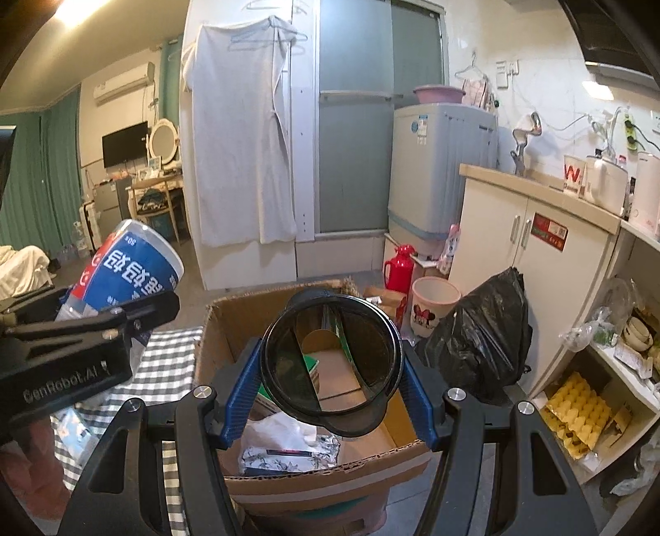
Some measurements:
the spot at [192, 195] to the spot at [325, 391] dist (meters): 1.249
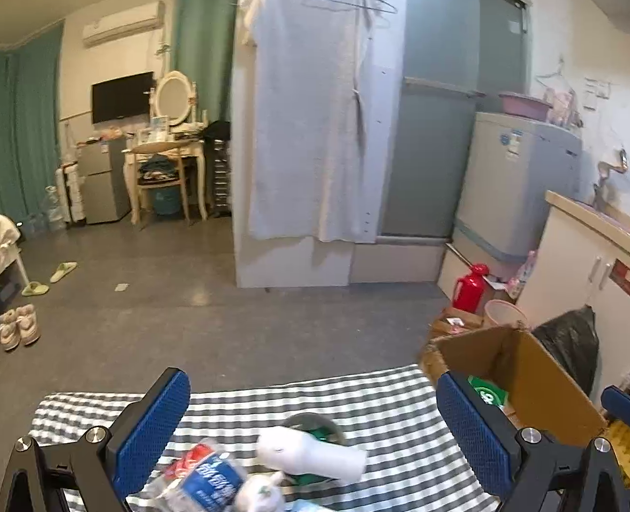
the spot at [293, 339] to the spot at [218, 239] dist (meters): 1.150
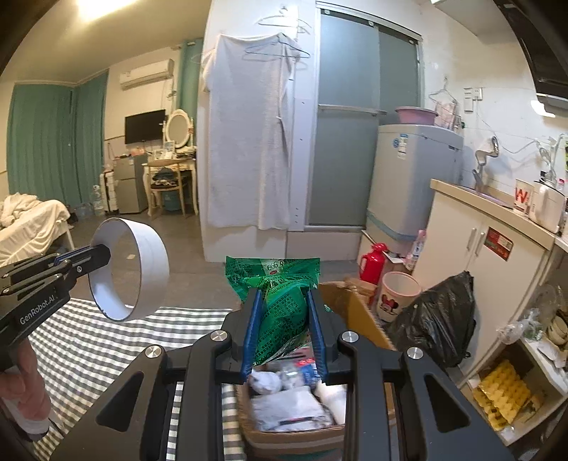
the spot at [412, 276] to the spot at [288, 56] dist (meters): 1.534
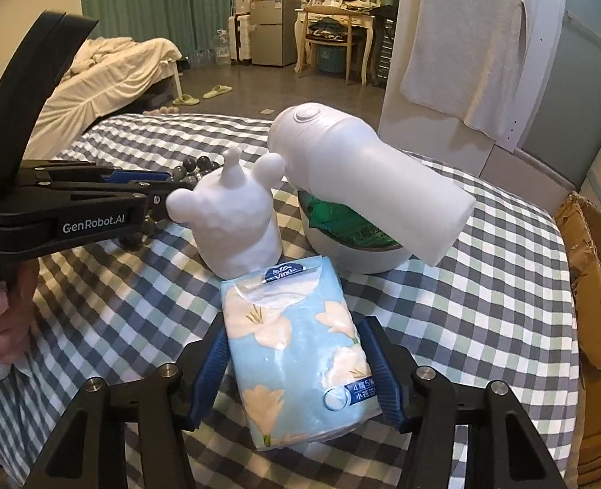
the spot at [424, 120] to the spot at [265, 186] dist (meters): 1.312
